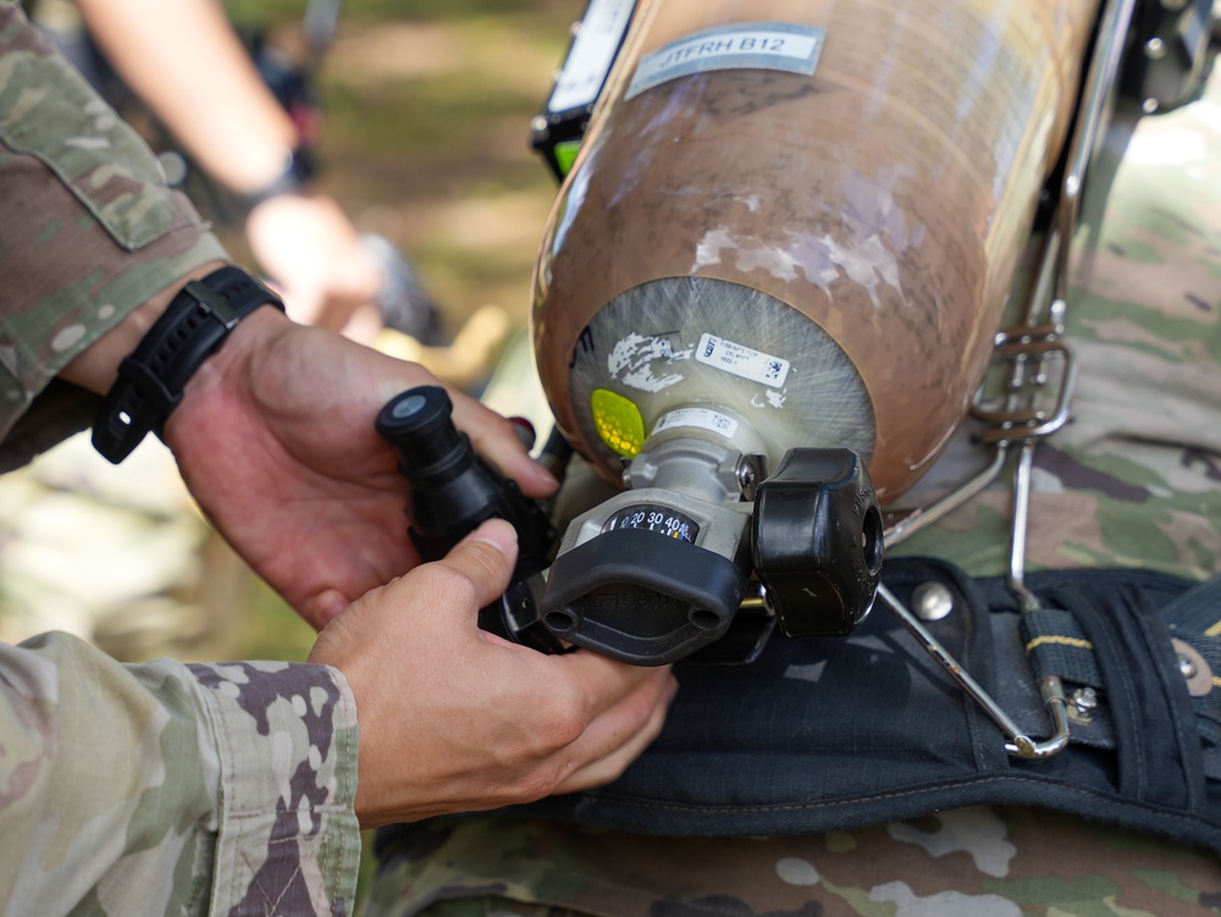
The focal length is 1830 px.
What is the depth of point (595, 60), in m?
0.908
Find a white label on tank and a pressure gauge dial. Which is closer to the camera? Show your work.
White label on tank: pixel (731, 51), depth ≈ 74.6 cm
Pressure gauge dial: pixel (655, 521), depth ≈ 66.9 cm
Comparison: 66.9 < 74.6
Answer: pressure gauge dial
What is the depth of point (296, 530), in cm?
91.6
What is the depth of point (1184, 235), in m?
0.962
